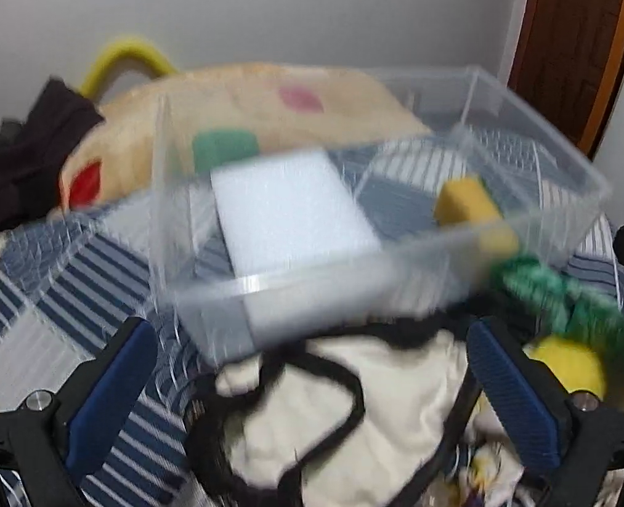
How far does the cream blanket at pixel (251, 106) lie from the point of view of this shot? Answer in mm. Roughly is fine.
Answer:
242 mm
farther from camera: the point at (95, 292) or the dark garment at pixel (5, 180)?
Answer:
The dark garment at pixel (5, 180)
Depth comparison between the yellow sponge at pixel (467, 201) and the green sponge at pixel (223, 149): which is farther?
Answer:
The green sponge
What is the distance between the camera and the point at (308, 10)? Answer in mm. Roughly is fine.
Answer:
1351 mm
